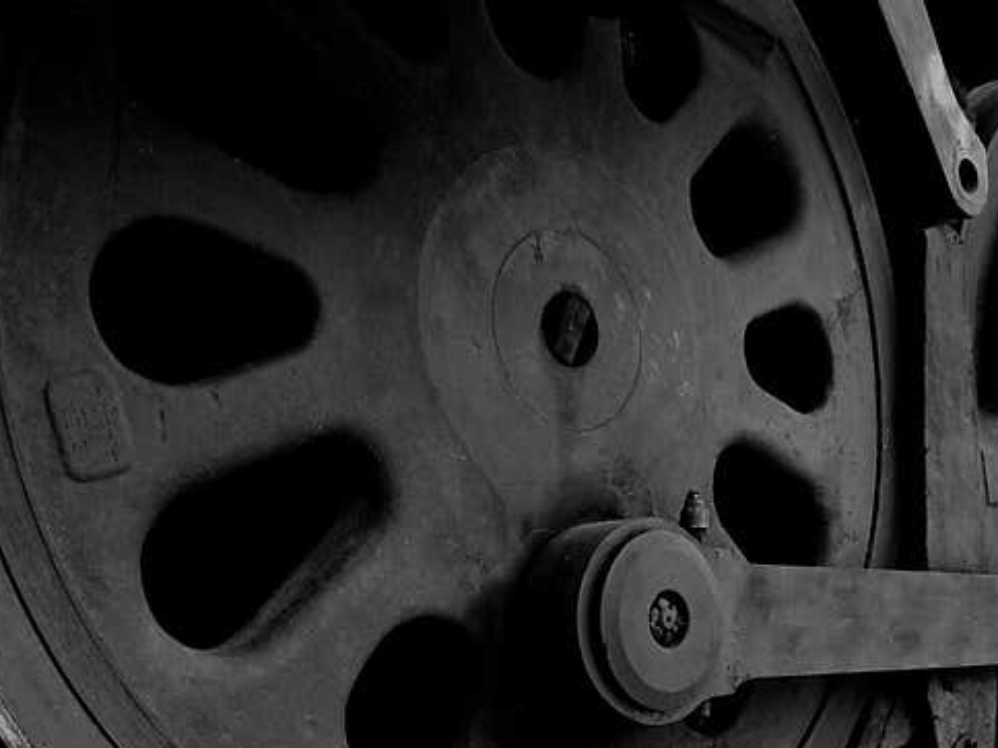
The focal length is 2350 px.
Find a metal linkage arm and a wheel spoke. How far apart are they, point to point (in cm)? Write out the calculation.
Metal linkage arm: pixel (838, 619), depth: about 375.1 cm
Wheel spoke: pixel (231, 423), depth: about 318.1 cm
Difference across the image: about 88.7 cm
Depth difference = 375.1 - 318.1 = 57.0 cm
Straight-line distance = sqrt(difference across the image^2 + depth difference^2) = sqrt(88.7^2 + 57.0^2) = 105.4 cm
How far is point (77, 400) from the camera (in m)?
3.048
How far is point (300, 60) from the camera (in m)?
3.267
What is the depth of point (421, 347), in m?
3.352
